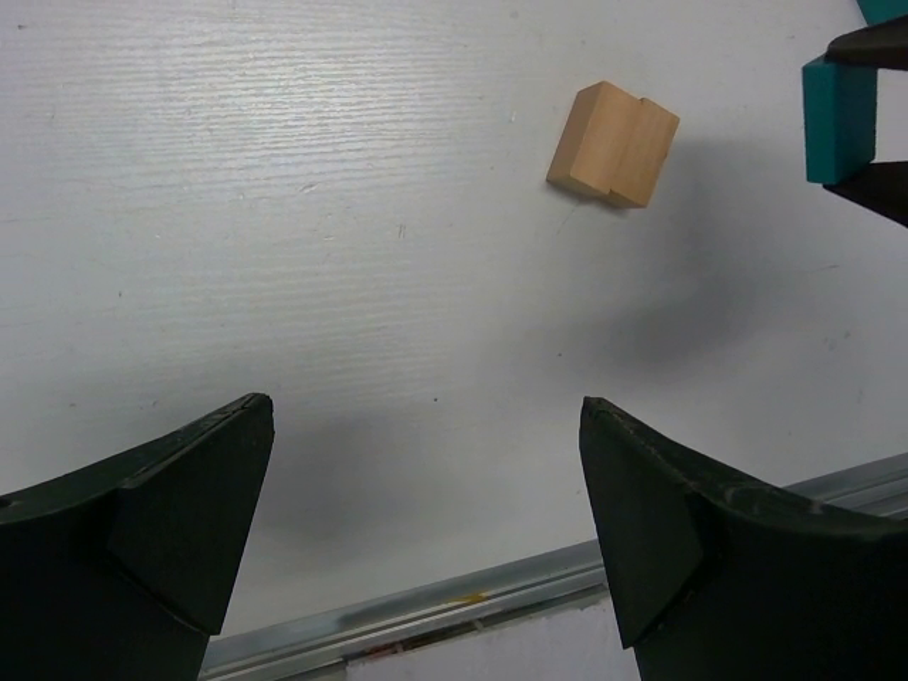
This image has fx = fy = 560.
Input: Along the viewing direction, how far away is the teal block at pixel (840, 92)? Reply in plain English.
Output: The depth is 8.4 in.
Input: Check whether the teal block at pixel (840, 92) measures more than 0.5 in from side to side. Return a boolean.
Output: true
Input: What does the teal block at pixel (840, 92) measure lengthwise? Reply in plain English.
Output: Estimated 1.8 in.
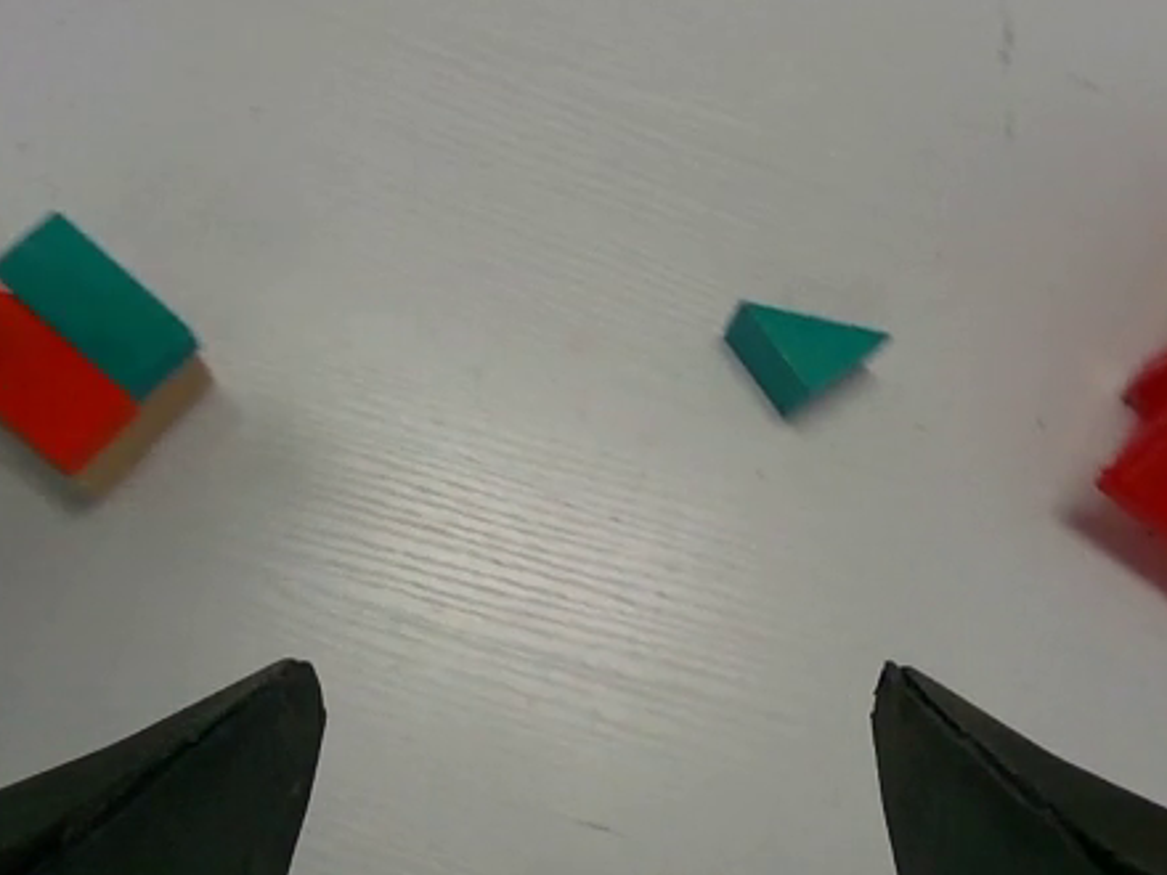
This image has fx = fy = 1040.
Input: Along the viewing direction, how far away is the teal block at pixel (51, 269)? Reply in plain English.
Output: The depth is 10.9 in.
